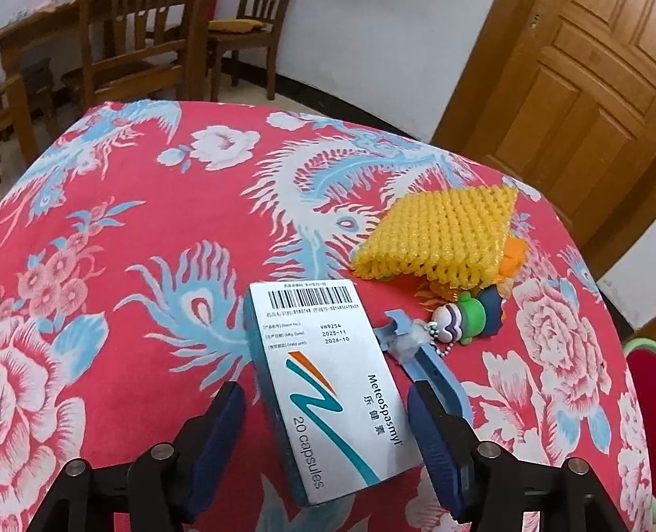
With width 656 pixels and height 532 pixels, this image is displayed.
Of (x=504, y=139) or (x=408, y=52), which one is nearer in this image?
(x=408, y=52)

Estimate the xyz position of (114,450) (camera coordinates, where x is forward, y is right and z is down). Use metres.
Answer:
(0.092, -0.087, 0.071)

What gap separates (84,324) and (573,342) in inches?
12.56

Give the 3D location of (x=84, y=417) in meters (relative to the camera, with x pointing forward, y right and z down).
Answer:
(0.095, -0.105, 0.060)

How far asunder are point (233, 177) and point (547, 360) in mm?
251

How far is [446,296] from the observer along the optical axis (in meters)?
0.170

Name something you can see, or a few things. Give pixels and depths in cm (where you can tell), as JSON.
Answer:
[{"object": "yellow foam net", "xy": [440, 230]}, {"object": "small green toy keychain", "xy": [466, 318], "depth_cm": 15.3}, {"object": "red flowered tablecloth", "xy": [102, 364], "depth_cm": 11.3}]

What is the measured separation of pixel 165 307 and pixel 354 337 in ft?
0.299

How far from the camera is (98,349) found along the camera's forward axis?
0.117 metres

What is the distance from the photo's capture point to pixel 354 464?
96 mm

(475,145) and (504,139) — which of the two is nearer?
(504,139)

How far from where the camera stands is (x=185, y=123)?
0.256 metres

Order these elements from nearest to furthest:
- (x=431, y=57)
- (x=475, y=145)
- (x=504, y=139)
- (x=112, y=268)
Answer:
(x=112, y=268) → (x=431, y=57) → (x=504, y=139) → (x=475, y=145)

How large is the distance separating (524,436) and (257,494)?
0.465 ft

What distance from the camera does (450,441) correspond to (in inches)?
2.98

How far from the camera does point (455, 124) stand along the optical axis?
1207 mm

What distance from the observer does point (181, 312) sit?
140mm

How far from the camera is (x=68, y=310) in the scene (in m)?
0.124
